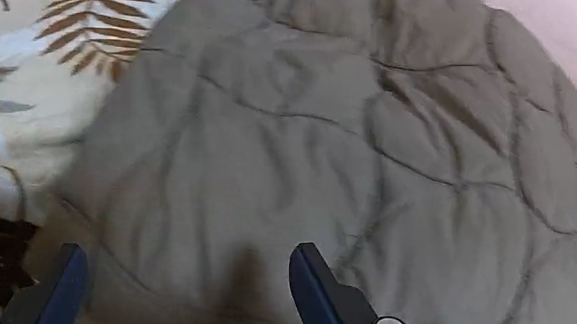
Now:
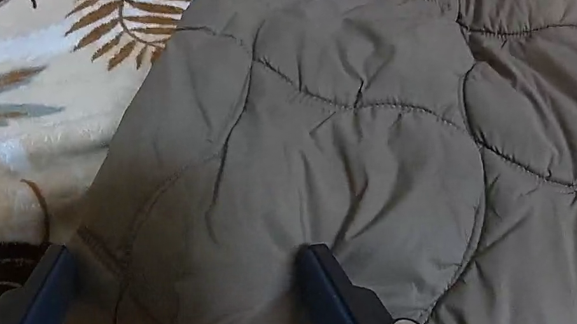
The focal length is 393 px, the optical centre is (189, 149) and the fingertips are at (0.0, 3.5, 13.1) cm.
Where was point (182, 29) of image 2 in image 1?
[144, 49]
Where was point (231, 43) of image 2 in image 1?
[183, 62]
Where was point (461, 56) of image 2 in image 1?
[369, 85]
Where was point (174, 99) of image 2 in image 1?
[136, 104]
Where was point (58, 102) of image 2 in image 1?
[28, 100]
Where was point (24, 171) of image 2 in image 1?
[4, 158]
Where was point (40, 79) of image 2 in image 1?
[12, 78]
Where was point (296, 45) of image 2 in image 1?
[235, 67]
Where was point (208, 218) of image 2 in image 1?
[163, 194]
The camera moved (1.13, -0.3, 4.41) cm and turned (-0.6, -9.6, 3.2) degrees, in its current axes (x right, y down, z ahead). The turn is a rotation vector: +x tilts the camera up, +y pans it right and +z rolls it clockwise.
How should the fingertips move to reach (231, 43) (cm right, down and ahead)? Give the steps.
Same point in image 1: (183, 62)
Lens distortion: too large to triangulate
Depth ~ 15.2 cm
Right of the camera = (x - centre x) * depth / focal length = (231 - 189) * 15.2 / 393 = 1.6 cm
Down from the camera = (y - centre y) * depth / focal length = (43 - 149) * 15.2 / 393 = -4.1 cm
Offset = (right, down, depth) - fingertips = (1.6, -4.1, 15.2) - (0.0, 3.5, 13.1) = (1.6, -7.6, 2.1) cm
Between the fingers? no
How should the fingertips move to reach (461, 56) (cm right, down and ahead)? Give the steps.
Same point in image 1: (369, 85)
Lens distortion: too large to triangulate
Depth ~ 13.7 cm
Right of the camera ~ 11.8 cm
Down from the camera ~ -4.0 cm
Offset = (right, down, depth) - fingertips = (11.8, -4.0, 13.7) - (0.0, 3.5, 13.1) = (11.8, -7.5, 0.6) cm
Between the fingers? no
